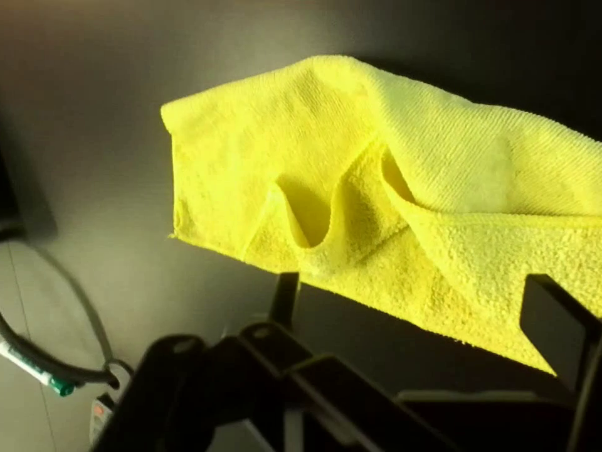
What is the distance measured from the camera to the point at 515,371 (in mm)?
246

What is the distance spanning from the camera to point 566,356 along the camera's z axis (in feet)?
0.42

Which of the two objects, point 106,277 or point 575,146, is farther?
point 106,277

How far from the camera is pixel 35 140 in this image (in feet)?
1.45

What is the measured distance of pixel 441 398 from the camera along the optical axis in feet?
0.31

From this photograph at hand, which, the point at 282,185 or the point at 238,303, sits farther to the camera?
the point at 238,303

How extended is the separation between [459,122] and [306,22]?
11.5 centimetres

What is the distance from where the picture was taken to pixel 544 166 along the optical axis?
0.629ft

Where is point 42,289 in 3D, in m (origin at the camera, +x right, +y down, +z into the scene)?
(-0.277, 0.069, 0.512)

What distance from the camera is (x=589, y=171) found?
0.595 ft

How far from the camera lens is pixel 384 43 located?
24.1 centimetres

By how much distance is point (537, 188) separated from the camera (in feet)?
0.65

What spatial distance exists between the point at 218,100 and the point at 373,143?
110mm

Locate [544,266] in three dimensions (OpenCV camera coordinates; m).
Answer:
(0.107, 0.018, 0.197)

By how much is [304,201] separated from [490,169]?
4.24 inches

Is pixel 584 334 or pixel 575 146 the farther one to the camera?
pixel 575 146

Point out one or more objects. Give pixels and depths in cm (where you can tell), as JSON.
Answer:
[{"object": "dark table", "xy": [99, 157], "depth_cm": 39.9}, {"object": "green-capped marker", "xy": [27, 363]}, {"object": "yellow towel", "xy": [456, 169], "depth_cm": 20.1}]

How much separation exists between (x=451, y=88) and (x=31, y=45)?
36.4 cm
